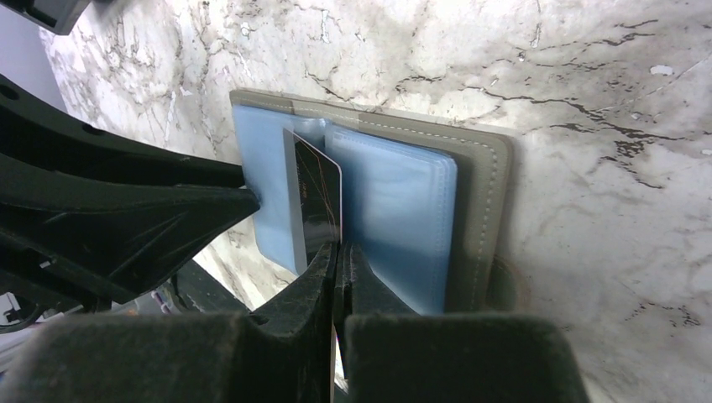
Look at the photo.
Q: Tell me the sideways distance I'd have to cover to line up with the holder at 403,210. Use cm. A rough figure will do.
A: right by 2
